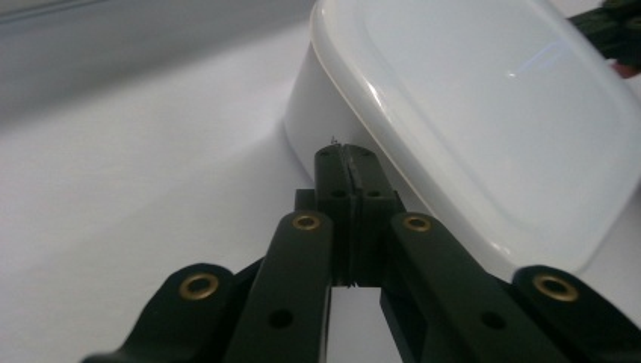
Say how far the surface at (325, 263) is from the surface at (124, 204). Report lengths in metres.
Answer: 0.09 meters
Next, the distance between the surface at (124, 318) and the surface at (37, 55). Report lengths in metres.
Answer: 0.11 meters
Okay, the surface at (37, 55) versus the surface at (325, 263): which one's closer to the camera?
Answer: The surface at (325, 263)
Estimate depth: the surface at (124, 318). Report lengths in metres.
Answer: 0.10 meters
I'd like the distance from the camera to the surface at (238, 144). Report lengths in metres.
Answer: 0.14 meters
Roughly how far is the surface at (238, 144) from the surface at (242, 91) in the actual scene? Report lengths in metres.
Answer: 0.03 meters
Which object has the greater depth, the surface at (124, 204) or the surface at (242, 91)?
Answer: The surface at (242, 91)
